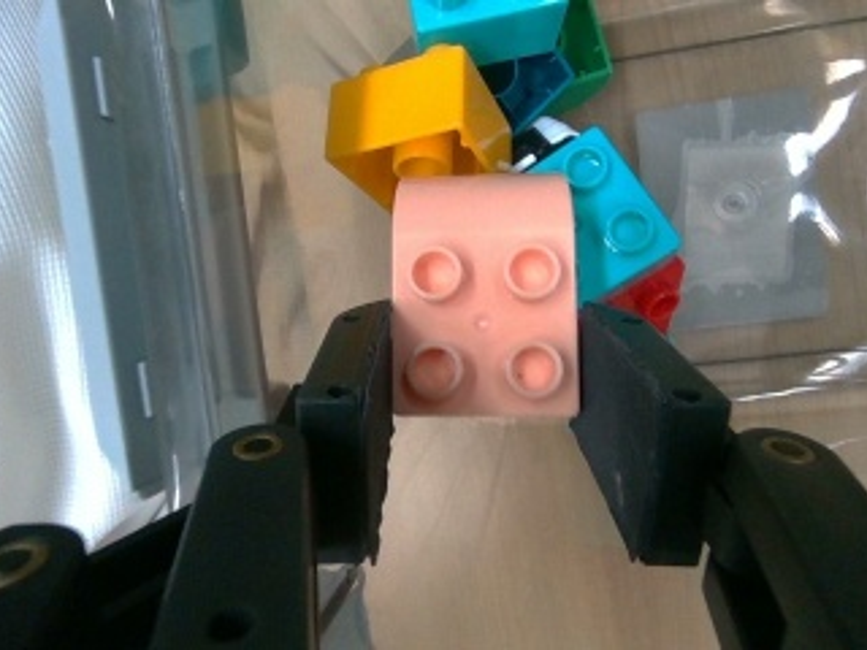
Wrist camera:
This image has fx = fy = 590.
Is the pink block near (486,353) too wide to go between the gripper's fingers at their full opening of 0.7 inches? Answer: Yes.
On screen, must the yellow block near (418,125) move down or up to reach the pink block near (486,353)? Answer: Down.
